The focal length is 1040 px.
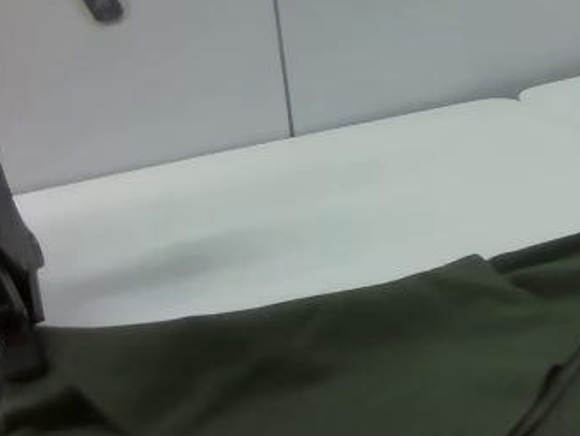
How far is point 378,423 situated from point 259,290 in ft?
0.637

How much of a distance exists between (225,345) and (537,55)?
59.4 cm

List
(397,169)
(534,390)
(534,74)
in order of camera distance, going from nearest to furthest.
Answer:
(534,390) → (397,169) → (534,74)

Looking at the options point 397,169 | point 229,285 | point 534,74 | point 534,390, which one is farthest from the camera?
point 534,74

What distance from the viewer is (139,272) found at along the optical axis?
0.700m

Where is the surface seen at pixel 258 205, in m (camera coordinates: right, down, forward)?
(-0.024, -0.010, 0.793)

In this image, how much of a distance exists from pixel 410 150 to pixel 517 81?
20.7 cm

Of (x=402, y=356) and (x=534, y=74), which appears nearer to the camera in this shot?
(x=402, y=356)

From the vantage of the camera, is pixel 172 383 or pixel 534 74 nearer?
pixel 172 383

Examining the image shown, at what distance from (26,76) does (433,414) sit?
0.525m

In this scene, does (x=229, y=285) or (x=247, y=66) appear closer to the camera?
(x=229, y=285)

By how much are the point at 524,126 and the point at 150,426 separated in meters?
0.515

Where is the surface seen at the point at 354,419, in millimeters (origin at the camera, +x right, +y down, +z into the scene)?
(29, 92, 474)

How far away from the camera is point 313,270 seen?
2.181 feet

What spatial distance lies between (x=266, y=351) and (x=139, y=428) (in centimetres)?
7.9

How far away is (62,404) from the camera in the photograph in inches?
20.12

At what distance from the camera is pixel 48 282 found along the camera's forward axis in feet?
2.309

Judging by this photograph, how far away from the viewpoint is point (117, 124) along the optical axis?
902mm

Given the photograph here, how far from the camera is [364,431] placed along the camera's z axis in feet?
1.524

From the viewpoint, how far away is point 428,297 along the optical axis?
1.843 feet

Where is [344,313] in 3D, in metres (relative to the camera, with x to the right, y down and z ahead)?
(0.029, 0.051, 0.561)

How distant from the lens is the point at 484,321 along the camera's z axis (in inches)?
21.23

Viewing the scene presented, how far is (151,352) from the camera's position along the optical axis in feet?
1.770
